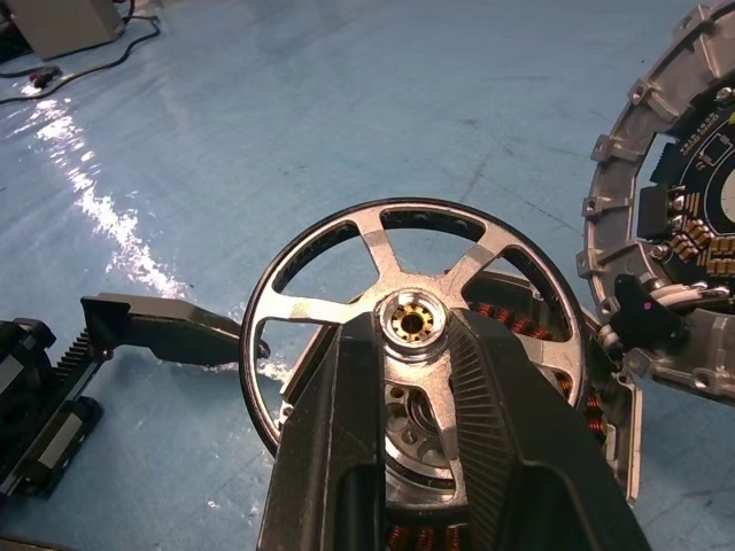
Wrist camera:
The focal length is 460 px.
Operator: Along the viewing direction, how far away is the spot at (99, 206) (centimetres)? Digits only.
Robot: 31.5
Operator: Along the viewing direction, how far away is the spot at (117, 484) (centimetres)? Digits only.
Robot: 16.6
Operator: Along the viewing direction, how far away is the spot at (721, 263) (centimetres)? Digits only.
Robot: 10.0
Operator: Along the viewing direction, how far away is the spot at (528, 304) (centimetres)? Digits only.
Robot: 12.1
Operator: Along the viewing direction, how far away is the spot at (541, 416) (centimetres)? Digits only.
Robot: 6.5
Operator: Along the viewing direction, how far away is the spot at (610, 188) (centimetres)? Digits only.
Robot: 13.0
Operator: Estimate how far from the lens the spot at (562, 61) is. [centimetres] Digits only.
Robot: 30.2
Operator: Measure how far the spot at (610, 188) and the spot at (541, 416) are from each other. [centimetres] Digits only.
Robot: 9.2
